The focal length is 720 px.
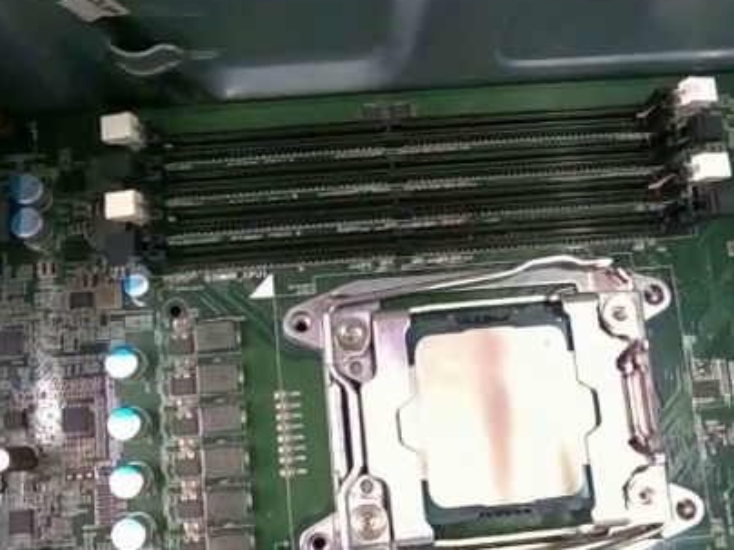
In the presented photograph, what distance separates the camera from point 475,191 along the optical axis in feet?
0.64

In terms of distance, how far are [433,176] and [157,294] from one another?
0.261 feet

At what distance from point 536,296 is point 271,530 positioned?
9.0 centimetres

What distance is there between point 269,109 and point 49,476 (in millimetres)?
112

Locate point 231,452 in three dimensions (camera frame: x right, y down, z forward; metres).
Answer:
(-0.033, 0.043, 0.171)

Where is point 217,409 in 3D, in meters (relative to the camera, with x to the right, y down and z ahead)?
(-0.037, 0.033, 0.173)

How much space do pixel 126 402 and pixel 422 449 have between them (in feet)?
0.25

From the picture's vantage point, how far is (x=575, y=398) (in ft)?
0.59

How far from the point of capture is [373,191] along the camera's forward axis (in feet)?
0.64

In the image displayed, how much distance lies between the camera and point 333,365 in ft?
0.59

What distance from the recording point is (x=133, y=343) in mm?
182

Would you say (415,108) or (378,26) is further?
(415,108)

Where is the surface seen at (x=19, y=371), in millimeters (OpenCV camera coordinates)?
(-89, 24, 178)

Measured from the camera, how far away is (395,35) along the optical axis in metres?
0.18

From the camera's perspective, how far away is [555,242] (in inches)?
7.70

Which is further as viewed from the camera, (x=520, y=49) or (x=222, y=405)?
(x=520, y=49)

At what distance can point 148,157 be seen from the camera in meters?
0.18

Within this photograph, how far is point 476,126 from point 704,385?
9.2 cm

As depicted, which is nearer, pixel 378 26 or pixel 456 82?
pixel 378 26

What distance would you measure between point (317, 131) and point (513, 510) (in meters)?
0.11

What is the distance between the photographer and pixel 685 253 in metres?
0.20
